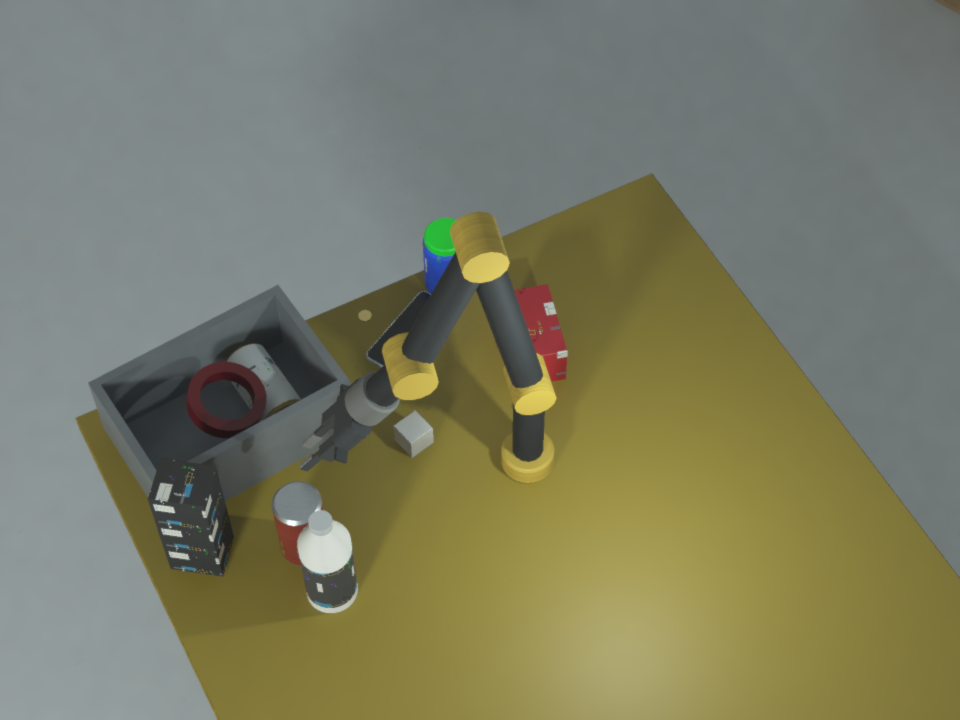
Prompt: Is the camera closer to pixel <887, 148> than to the cube near <413, 434>?
Response: no

Prompt: Is the camera closer to the can near <294, 515> than to pixel <122, 555>?
Response: yes

Prompt: Is the camera closer to pixel <760, 63> than to pixel <503, 336>?
Response: no

Prompt: Is the camera closer to pixel <559, 337> than to pixel <16, 429>?
Response: yes

